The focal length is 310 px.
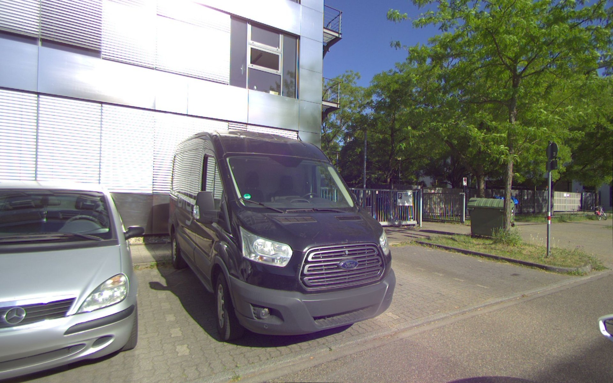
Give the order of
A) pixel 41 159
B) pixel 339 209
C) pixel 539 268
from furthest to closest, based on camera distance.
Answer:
pixel 41 159, pixel 539 268, pixel 339 209

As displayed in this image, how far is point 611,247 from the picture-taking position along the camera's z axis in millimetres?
9870

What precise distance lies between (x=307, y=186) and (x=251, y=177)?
0.94 m

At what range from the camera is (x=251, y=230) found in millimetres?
3058

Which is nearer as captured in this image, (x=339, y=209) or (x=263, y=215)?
(x=263, y=215)

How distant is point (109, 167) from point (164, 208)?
5.61 ft

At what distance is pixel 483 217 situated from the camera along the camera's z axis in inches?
425

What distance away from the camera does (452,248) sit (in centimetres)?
889

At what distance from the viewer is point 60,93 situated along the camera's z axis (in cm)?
771

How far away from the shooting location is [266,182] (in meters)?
5.16

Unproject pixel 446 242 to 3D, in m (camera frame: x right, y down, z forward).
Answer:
(4.08, 1.38, 9.33)

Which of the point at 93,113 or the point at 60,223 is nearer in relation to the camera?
the point at 60,223

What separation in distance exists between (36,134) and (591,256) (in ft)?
45.7

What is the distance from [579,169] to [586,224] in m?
6.90

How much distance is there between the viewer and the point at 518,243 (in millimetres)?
9034

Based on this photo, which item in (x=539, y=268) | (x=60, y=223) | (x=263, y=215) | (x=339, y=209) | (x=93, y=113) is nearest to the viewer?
(x=263, y=215)

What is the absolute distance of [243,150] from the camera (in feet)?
13.1

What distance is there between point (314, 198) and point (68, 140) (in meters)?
7.30

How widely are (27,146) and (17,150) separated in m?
0.24

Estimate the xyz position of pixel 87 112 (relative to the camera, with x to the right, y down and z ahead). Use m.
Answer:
(-5.63, -1.98, 8.00)

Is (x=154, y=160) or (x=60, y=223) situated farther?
(x=154, y=160)

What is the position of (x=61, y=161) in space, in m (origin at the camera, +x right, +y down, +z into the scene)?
(-6.07, -0.75, 7.72)

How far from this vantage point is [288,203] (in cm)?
364
